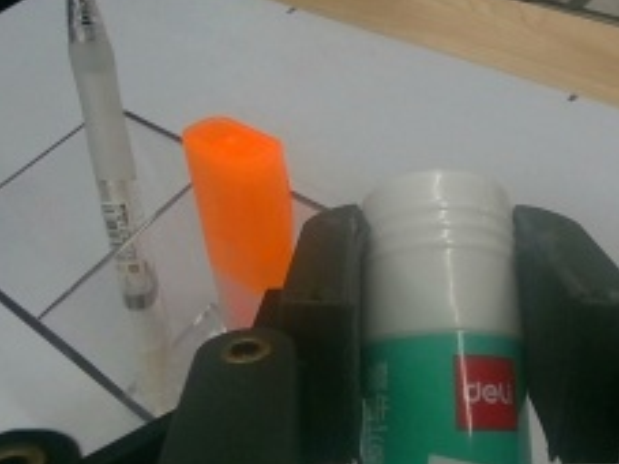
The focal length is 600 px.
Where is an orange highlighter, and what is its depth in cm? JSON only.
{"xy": [235, 165], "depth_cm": 12.9}
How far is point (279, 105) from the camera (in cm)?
33.6
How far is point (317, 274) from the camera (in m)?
0.08
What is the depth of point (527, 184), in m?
0.28
